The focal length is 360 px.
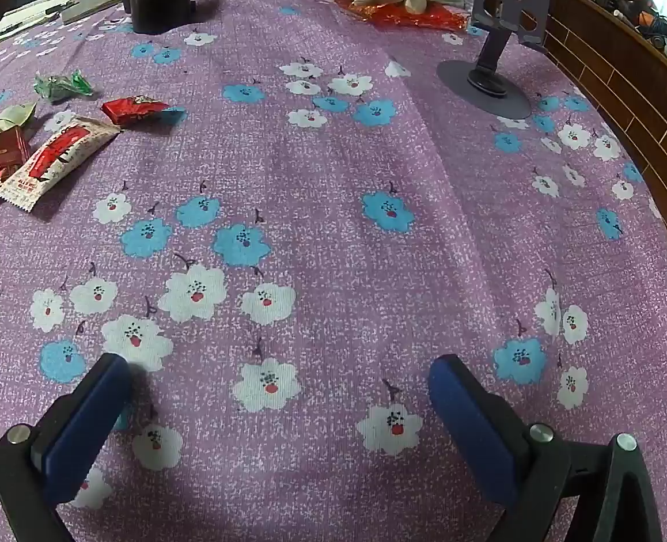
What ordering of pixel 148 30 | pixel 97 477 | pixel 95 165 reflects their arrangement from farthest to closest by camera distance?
pixel 148 30 → pixel 95 165 → pixel 97 477

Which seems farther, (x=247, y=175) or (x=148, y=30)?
(x=148, y=30)

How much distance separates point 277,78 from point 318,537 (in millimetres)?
239

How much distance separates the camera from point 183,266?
5.01 inches

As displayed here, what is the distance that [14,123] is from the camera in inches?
5.74

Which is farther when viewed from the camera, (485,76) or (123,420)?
(485,76)

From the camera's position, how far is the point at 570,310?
0.138 meters

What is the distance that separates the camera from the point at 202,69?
20.3cm

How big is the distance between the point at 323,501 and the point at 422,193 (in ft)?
0.442

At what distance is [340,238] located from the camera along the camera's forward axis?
143mm

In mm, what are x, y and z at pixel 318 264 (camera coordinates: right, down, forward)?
(-6, -3, 135)

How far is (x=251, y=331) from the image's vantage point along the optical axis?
4.65 inches

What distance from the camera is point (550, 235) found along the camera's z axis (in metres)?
0.159

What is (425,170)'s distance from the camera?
0.167 m

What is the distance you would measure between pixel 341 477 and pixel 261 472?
0.025 m

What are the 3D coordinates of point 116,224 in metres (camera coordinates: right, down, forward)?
(-0.094, -0.020, 0.132)

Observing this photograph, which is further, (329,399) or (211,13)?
(211,13)

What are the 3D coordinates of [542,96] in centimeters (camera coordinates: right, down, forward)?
(18.2, -13.9, 23.2)

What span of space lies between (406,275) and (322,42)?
19.6cm

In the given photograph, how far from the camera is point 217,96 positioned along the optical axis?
0.186m

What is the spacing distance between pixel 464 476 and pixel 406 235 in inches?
3.83

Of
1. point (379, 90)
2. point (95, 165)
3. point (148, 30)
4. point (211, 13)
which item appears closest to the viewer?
point (95, 165)

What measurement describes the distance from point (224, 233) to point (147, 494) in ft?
0.337
